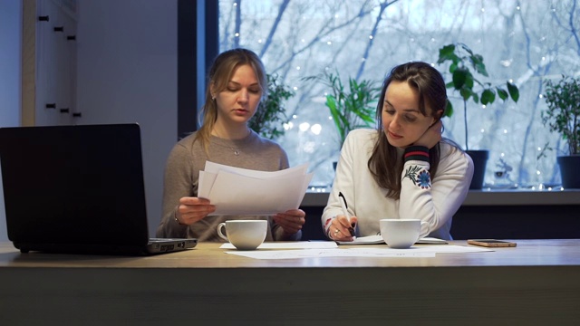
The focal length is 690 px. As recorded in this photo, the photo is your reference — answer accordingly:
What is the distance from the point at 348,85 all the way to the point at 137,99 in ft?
3.52

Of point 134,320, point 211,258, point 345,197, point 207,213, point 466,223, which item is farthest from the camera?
point 466,223

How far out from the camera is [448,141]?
2.28 metres

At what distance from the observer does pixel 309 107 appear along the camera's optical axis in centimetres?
356

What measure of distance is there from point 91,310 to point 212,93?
139cm

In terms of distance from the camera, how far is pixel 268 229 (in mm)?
2260

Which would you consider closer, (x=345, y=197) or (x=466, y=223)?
(x=345, y=197)

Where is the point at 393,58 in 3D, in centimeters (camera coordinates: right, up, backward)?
(54, 54, -359)

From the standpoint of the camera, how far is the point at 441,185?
213 centimetres

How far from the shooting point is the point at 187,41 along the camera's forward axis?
3.32 m

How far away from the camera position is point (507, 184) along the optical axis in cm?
349

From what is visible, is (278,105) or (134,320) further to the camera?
(278,105)

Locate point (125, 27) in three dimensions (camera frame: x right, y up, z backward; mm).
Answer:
(-802, 660, -3367)

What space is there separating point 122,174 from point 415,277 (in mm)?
576

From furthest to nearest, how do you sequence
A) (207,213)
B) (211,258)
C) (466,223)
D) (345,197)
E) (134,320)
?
1. (466,223)
2. (345,197)
3. (207,213)
4. (211,258)
5. (134,320)

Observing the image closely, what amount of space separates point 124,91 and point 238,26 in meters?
0.69

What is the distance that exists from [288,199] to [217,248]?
328 millimetres

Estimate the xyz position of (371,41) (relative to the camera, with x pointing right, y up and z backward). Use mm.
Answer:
(421, 633, -3588)

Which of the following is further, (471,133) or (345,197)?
(471,133)

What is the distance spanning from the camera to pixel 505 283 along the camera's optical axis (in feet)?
3.43

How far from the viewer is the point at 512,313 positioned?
1.04 m

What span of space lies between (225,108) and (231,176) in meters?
0.70

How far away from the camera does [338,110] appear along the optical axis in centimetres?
340
